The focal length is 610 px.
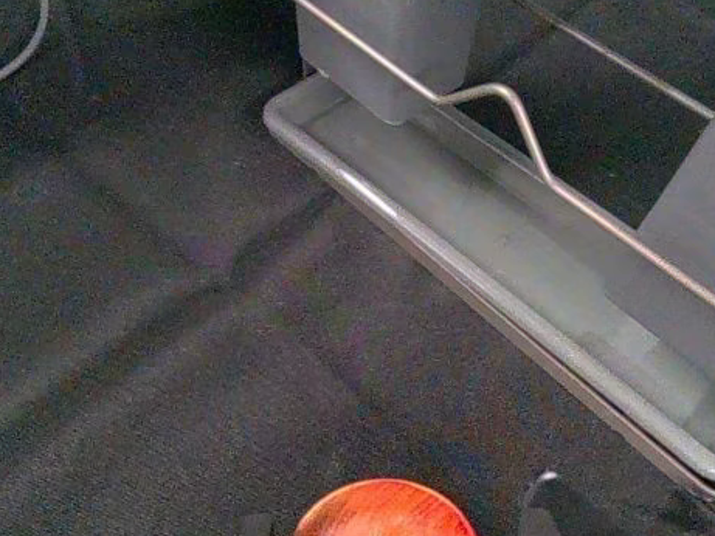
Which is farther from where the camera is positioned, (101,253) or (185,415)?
(101,253)

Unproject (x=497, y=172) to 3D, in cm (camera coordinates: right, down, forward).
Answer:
(6.3, -4.3, 27.9)

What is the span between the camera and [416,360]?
23.5cm

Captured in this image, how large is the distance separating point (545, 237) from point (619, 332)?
0.165 feet

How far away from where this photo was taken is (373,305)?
0.247 m

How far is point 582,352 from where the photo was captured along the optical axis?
223 mm

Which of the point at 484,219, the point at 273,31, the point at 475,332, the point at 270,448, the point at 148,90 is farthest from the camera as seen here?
the point at 273,31

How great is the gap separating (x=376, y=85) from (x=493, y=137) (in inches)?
3.02

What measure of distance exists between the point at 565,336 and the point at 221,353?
0.428 feet

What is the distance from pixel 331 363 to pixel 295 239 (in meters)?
0.060

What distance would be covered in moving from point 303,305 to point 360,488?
87mm

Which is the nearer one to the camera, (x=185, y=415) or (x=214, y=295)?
(x=185, y=415)

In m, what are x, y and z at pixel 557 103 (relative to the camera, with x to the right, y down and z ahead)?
(0.104, -0.086, 0.323)

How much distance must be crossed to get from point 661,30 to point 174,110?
26.9 centimetres

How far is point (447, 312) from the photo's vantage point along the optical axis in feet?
0.810

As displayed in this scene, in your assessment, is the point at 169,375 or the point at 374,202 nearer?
the point at 169,375

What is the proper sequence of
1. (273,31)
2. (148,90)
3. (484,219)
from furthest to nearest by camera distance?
1. (273,31)
2. (148,90)
3. (484,219)

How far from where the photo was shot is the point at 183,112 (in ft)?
0.987

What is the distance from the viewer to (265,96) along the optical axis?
12.18 inches

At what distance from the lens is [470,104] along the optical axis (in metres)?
0.316

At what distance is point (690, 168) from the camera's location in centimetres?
15.4

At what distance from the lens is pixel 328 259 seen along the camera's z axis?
0.259 m

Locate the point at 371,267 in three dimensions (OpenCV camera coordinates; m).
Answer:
(0.006, 0.000, 0.257)
